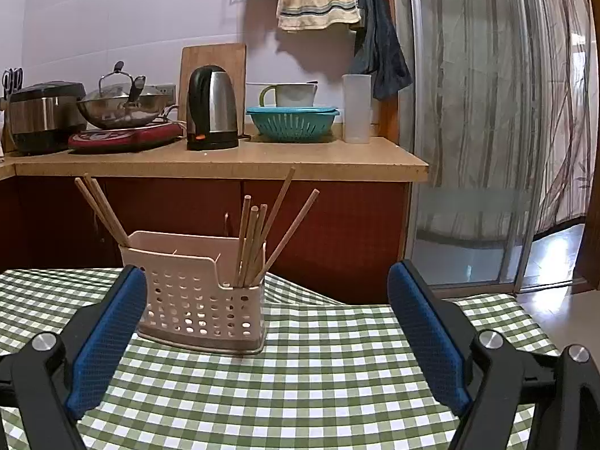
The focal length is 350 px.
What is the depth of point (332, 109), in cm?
100.0
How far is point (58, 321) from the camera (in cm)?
44.8
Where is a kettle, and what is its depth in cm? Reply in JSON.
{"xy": [211, 96], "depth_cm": 89.6}
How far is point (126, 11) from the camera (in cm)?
127.1
